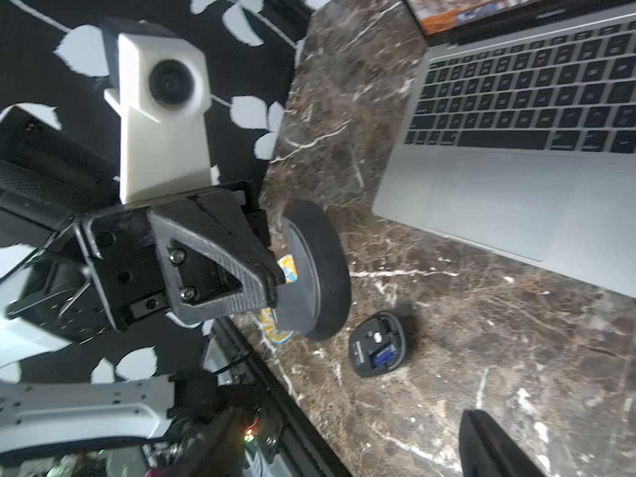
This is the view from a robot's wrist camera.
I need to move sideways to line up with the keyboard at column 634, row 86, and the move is 9 in to the right.
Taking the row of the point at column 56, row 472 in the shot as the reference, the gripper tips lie above it.
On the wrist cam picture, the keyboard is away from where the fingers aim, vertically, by 3 in up.
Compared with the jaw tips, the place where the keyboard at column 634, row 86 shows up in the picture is higher.
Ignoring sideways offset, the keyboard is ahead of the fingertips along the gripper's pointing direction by 8 in.
